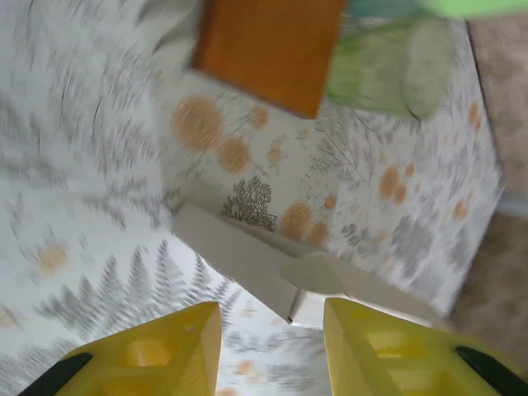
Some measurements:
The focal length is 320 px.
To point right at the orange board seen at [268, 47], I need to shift zero inches left and three inches up.
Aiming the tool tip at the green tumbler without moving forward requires four inches right and two inches up.
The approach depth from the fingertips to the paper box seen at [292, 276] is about two inches.
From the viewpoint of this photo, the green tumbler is nine inches away.
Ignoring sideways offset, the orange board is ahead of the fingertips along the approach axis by eight inches.
